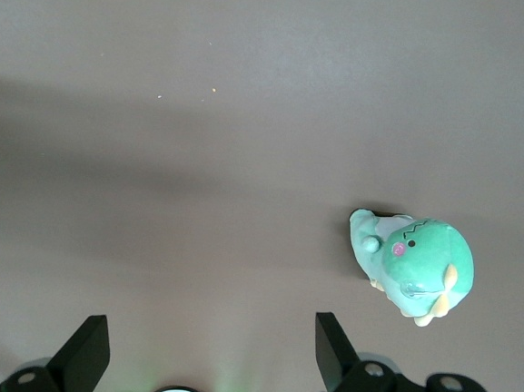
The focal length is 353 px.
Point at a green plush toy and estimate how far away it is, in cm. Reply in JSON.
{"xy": [415, 267], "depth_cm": 41.1}
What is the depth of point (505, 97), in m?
0.507
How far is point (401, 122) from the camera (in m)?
0.521
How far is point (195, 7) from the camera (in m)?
0.479
